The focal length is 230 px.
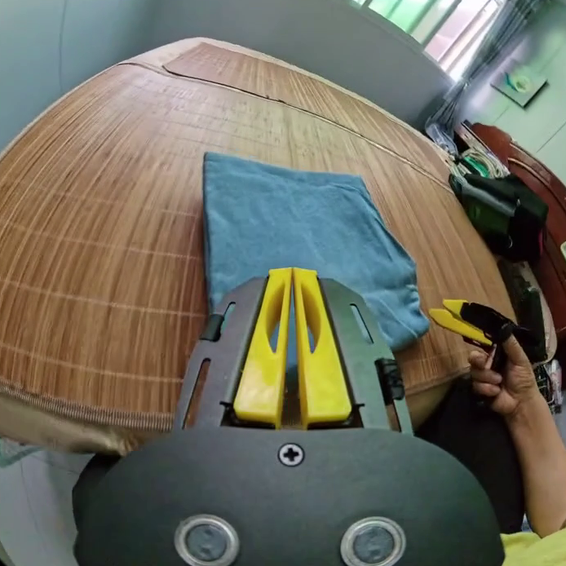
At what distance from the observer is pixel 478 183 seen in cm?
69.4

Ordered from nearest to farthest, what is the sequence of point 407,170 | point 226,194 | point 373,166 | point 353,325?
point 353,325 → point 226,194 → point 373,166 → point 407,170

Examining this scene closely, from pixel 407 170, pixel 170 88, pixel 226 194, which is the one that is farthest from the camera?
pixel 407 170

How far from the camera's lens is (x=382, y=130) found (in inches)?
30.71

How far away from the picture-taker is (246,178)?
269mm

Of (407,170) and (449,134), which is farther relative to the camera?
(449,134)

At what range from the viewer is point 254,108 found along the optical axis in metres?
0.448

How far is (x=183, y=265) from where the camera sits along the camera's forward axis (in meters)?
0.225

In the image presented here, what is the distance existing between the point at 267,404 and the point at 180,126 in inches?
17.38

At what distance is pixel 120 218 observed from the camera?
0.217 m

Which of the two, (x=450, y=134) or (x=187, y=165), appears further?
(x=450, y=134)

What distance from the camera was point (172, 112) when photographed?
33.6 centimetres

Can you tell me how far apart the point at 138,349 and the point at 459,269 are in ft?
2.115

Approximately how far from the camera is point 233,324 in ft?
0.289

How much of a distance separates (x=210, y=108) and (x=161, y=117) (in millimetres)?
115

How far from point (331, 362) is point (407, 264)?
0.303 meters

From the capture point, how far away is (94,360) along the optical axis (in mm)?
151

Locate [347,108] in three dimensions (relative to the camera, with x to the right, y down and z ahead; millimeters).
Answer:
(253, -702, 745)

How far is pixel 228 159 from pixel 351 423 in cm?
29.8

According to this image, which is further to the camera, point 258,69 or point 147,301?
point 258,69

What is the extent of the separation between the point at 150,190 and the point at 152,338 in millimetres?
184

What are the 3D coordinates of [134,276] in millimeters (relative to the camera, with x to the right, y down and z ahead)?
(-145, -5, 199)

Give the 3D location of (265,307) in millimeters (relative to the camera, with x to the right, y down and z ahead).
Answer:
(-7, 11, 97)
